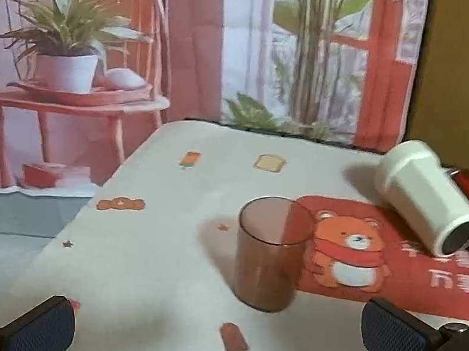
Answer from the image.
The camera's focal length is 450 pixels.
1. Asked to hand over the right-hand one of the two as seen in the picture, which would you give, the white cup at pixel column 410, row 179 or the translucent brown cup at pixel column 275, row 233?
(a) the translucent brown cup (b) the white cup
b
2. If a level laser beam moves downward across the image from its top, which of the white cup at pixel column 410, row 179 or the translucent brown cup at pixel column 275, row 233 does it cross first?
(a) the translucent brown cup (b) the white cup
b
3. Were the wrist camera rolled upside down about its lens axis, would the translucent brown cup at pixel column 275, row 233 show up to the right or left of the white cup at pixel column 410, row 179?
(a) left (b) right
b
